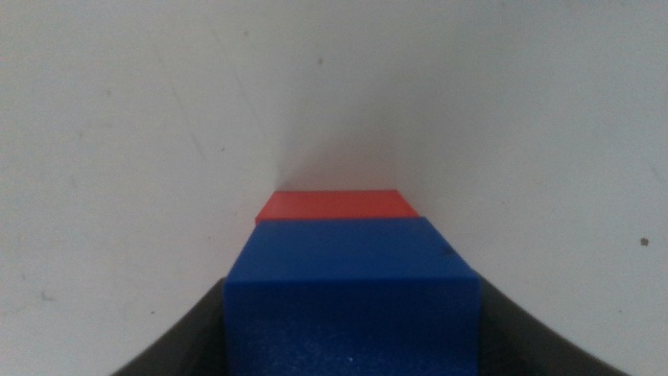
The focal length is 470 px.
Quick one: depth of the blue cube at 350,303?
9.8 cm, roughly.
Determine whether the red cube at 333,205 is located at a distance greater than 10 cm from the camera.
Yes.
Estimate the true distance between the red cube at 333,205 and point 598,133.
I get 11.3 cm.
